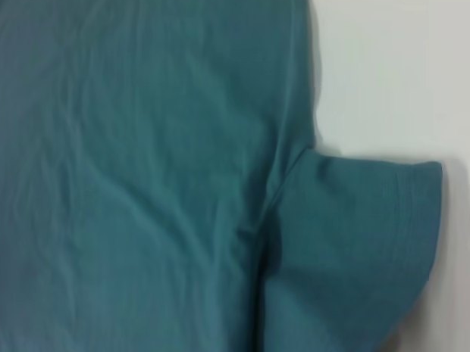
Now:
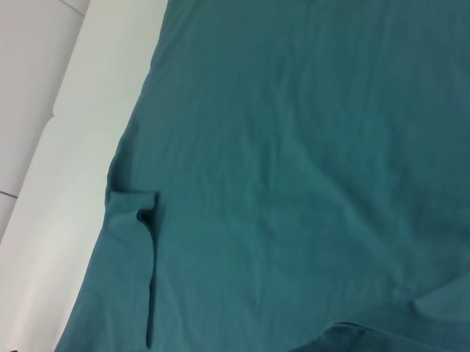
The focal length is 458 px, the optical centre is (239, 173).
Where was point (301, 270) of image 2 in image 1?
[104, 277]
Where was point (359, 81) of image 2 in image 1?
[127, 86]
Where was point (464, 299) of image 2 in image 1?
[219, 257]
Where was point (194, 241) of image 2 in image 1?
[13, 281]
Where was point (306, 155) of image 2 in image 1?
[96, 166]
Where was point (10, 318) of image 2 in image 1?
out of view
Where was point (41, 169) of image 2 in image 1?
out of view
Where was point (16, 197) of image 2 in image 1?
out of view
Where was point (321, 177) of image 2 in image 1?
[109, 183]
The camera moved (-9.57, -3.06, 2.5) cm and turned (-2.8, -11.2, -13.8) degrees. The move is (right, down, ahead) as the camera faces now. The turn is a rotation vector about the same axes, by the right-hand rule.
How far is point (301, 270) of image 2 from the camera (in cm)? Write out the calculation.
Match in image 1: (104, 277)
Lens distortion: small
Without the rotation = (104, 277) rotated by (2.8, 11.2, 13.8) degrees = (180, 227)
Shift in x = 180 - 301 = -121 px
Pixels from centre = 180 - 239 = -59 px
Depth = (focal length * move right - pixels from centre * move ahead) / shift = (458 * (-9.57) - (-59) * 2.5) / (-121) = (-4383.06 - (-147.5)) / (-121) = -4235.56 / (-121) = 35.0 cm
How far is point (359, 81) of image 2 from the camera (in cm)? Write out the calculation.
Match in image 1: (127, 86)
Lens distortion: small
Without the rotation = (127, 86) rotated by (2.8, 11.2, 13.8) degrees = (243, 52)
Shift in x = 243 - 359 = -116 px
Pixels from centre = 243 - 239 = 4 px
Depth = (focal length * move right - pixels from centre * move ahead) / shift = (458 * (-9.57) - 4 * 2.5) / (-116) = (-4383.06 - 10) / (-116) = -4393.06 / (-116) = 37.9 cm
